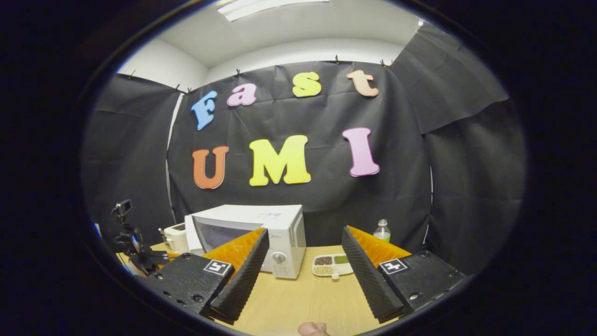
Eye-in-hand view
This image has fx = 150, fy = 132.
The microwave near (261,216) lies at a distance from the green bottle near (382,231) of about 42.1 cm.
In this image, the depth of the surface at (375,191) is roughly 70.2 cm.
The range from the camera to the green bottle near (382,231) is 38.7 cm.
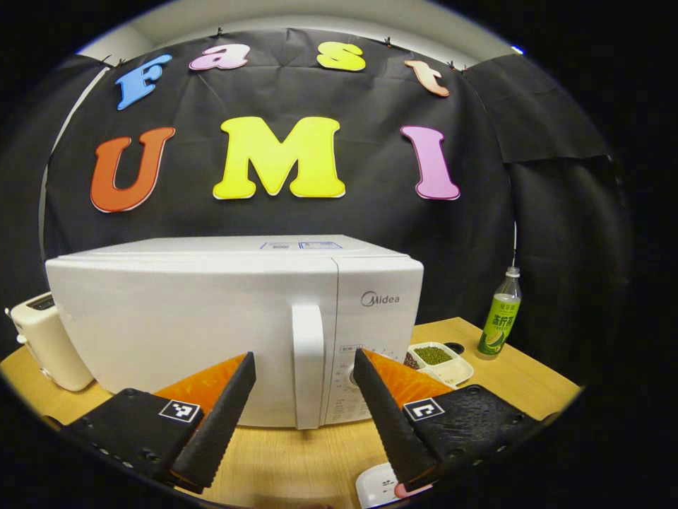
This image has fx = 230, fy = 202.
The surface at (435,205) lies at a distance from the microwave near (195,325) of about 66.9 cm.
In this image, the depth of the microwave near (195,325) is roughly 13.5 cm.
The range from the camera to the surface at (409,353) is 37.4 cm.
